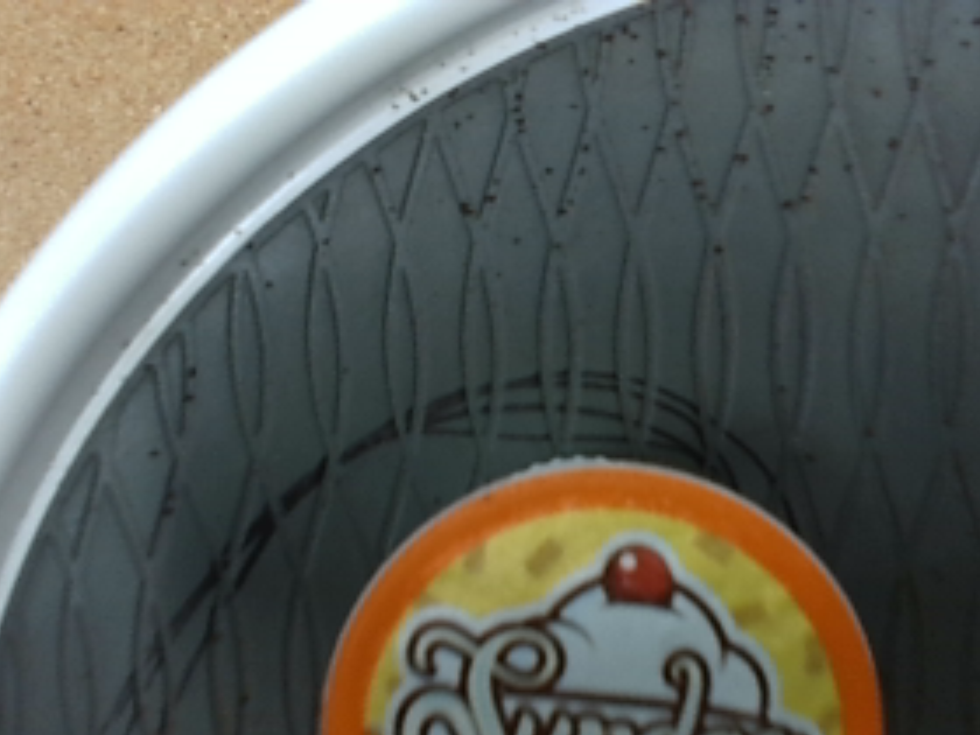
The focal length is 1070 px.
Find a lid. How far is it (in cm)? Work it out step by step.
Location: (600, 652)
Edges: (337, 651), (866, 651)
Span in pixels = 866 - 337 = 529 px
Real span ≈ 4.7 cm
Depth = focal length × real span / span in pixels = 1070 × 4.7 / 529 = 9.5 cm
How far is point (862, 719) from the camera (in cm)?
9.7
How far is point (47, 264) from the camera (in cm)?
12.9
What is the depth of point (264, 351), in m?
0.140
